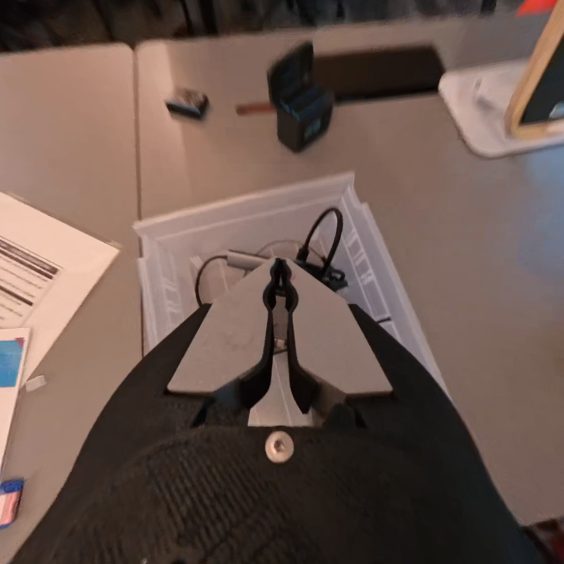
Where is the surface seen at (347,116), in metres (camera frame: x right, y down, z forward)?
(0.105, -0.267, 0.382)

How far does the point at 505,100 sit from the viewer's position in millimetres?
383

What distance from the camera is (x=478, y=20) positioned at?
45.1 cm

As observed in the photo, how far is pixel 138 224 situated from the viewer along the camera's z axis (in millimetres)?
213

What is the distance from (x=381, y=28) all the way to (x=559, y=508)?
741mm

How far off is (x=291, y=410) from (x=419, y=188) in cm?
35.4

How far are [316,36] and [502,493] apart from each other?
2.337 feet

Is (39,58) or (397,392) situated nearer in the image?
(397,392)

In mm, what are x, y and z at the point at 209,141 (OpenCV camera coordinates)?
(-111, -214, 361)

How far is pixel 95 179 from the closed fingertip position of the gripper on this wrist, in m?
0.348

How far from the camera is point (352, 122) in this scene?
1.245 feet

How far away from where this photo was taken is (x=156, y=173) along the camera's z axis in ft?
1.128

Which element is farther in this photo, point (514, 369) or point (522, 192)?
point (522, 192)

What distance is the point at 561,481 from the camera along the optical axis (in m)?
0.259

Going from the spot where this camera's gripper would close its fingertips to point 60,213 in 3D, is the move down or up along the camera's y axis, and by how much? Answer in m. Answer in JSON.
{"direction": "up", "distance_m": 0.078}

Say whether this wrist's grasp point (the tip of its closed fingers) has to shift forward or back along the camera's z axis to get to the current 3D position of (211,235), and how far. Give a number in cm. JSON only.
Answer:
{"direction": "forward", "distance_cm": 10.6}

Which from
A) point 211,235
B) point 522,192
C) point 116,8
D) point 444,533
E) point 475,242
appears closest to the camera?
point 444,533

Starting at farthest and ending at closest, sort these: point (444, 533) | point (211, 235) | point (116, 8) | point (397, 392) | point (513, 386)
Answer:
point (116, 8) > point (513, 386) > point (211, 235) > point (397, 392) > point (444, 533)

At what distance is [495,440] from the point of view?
0.268m

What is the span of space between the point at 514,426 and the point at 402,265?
22.0 cm

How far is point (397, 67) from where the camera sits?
0.413 m

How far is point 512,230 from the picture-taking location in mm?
338

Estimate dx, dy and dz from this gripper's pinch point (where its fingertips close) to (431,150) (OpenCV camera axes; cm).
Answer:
(23.5, -19.0, 21.8)

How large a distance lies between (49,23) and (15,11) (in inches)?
6.83

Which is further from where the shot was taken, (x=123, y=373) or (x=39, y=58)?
(x=39, y=58)

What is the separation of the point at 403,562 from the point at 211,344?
6.3 cm

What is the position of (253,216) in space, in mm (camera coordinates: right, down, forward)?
(-30, -69, 247)
